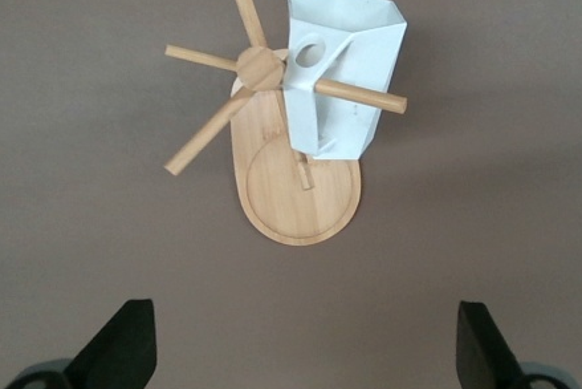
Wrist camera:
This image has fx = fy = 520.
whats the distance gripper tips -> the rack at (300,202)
41.5 cm

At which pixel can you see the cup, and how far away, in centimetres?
(353,32), 32.3 cm

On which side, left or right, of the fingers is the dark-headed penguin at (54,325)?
Dark-headed penguin not visible

